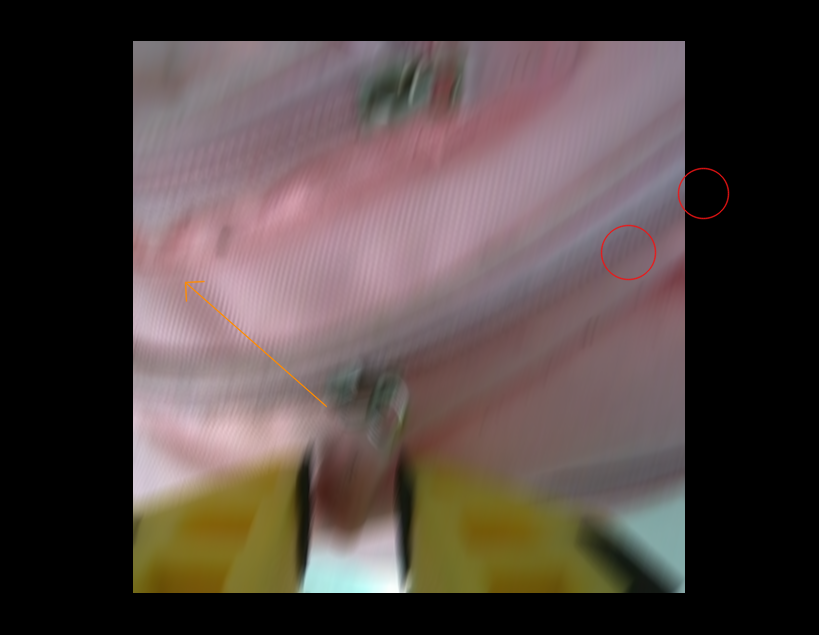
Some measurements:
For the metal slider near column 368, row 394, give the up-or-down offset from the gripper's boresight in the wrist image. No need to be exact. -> Move 2 cm up.
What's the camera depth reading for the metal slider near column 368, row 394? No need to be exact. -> Looks like 8 cm.
